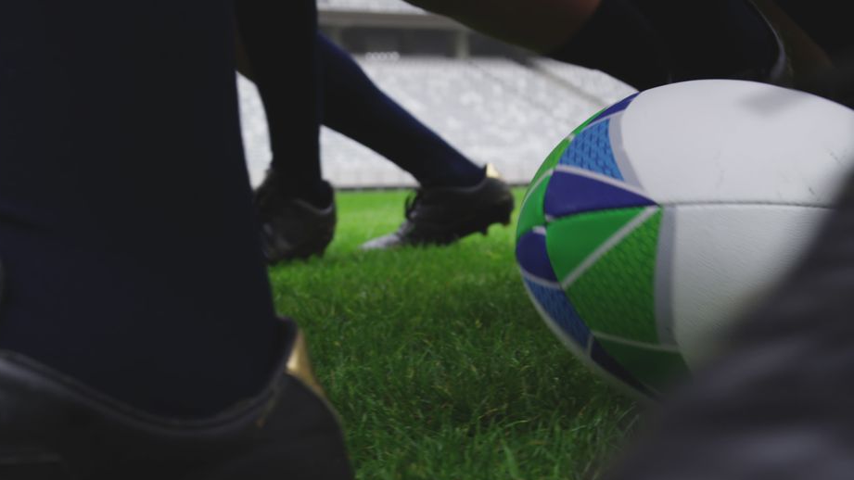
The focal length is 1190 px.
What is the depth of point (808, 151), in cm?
93.5
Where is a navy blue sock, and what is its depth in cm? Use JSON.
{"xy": [387, 125], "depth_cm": 187.2}
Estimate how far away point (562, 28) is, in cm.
139.8
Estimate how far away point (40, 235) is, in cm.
77.2
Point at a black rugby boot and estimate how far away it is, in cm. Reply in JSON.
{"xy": [451, 213], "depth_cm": 203.4}
